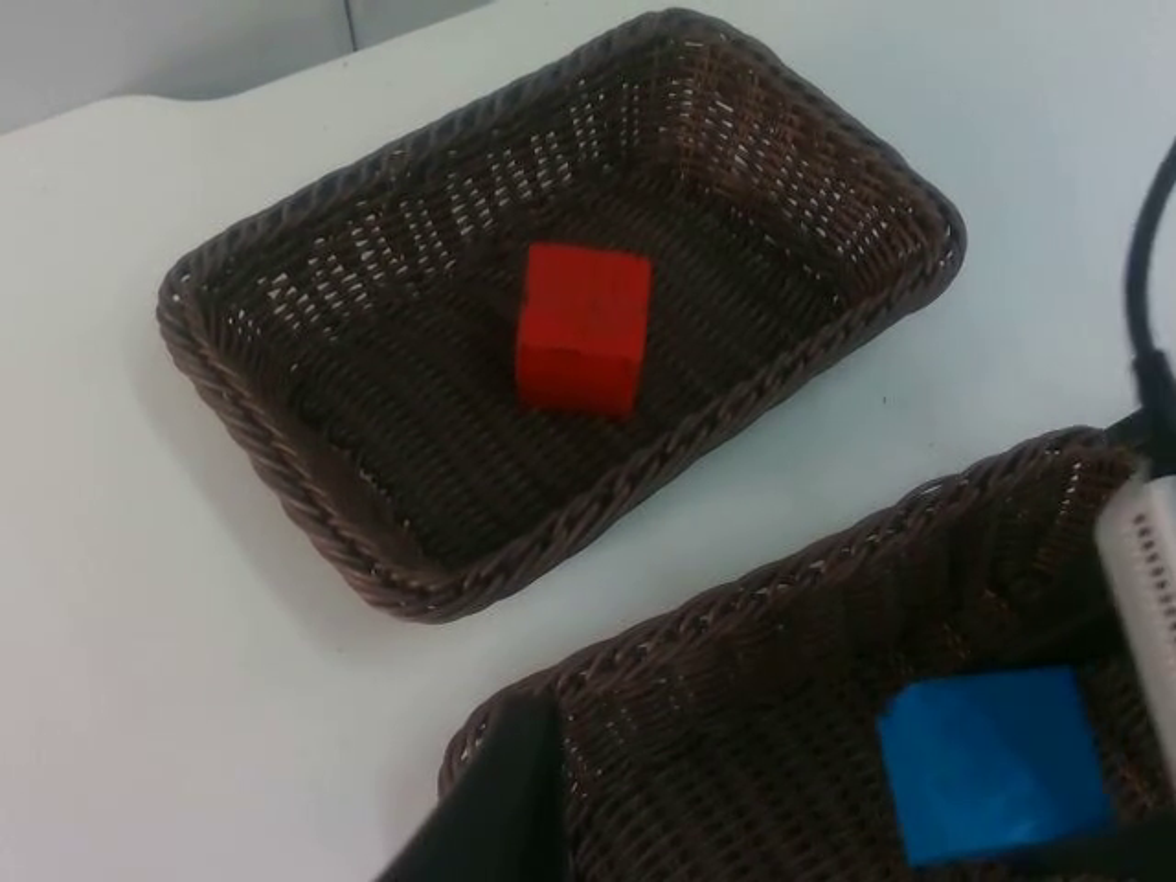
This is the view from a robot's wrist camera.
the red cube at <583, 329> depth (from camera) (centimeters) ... 43
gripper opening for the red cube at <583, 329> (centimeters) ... 5
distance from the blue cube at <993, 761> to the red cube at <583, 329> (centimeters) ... 21
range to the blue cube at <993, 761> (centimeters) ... 35
